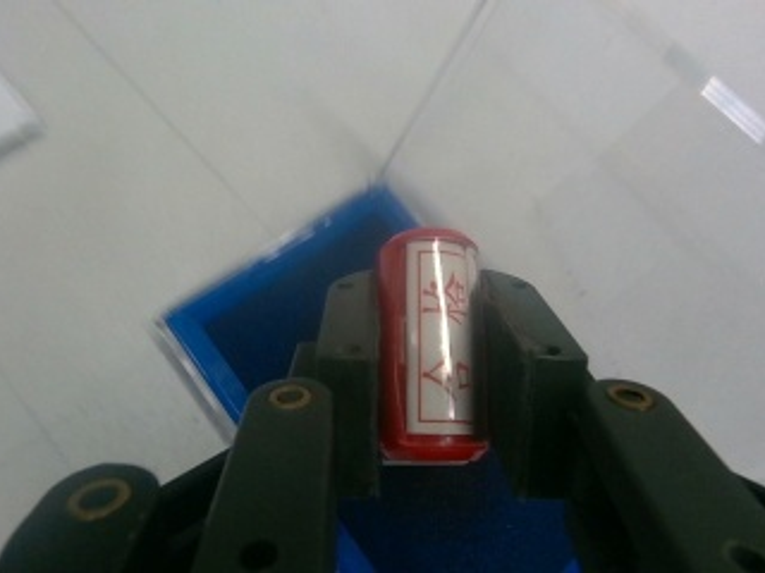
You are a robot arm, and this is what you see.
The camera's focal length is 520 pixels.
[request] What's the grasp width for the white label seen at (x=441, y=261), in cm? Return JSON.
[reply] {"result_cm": 1.1}
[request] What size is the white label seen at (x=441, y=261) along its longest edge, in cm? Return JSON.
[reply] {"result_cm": 3.3}
